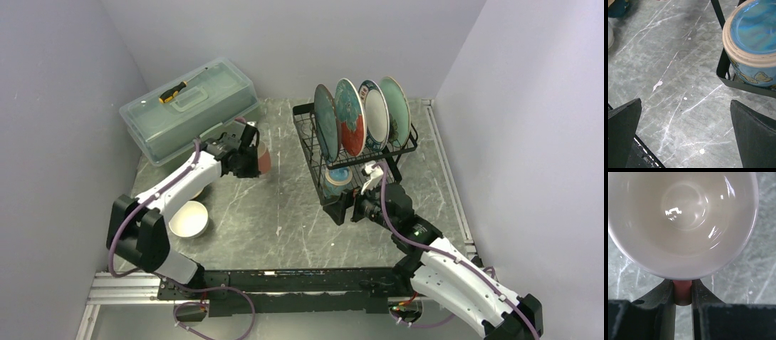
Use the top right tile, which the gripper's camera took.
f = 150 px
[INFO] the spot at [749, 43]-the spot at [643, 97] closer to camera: The spot at [749, 43].
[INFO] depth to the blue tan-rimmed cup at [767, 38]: 14.3 cm.
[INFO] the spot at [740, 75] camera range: 19.9 cm.
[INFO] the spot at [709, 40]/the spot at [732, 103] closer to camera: The spot at [732, 103].
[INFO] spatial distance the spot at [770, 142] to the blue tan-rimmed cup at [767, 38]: 10.5 cm.
